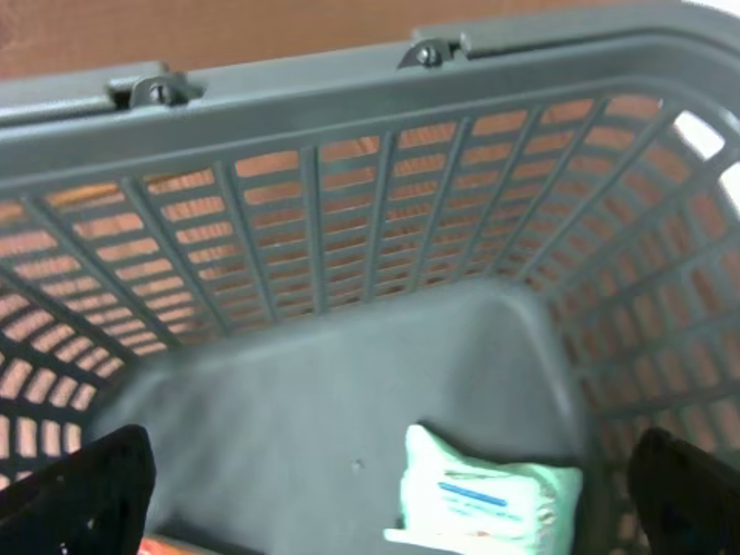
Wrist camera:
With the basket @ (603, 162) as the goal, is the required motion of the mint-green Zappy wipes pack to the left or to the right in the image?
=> Right.
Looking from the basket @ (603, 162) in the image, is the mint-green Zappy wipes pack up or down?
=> Down.
